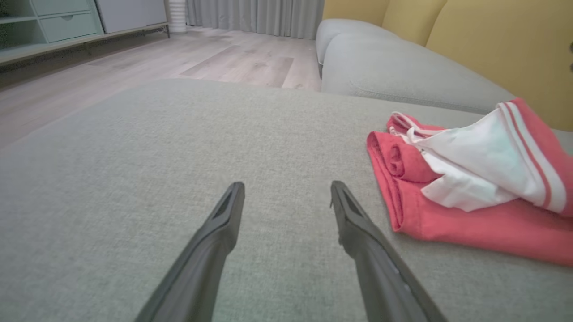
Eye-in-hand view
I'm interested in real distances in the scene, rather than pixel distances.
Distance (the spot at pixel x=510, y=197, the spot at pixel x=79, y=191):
354 millimeters.
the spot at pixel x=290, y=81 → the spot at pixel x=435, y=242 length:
1631 millimeters.
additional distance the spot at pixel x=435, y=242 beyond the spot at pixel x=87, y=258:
24 millimeters.
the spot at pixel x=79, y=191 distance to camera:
170 millimeters.
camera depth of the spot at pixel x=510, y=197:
175 millimeters.
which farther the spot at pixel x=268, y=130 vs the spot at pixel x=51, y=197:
The spot at pixel x=268, y=130.
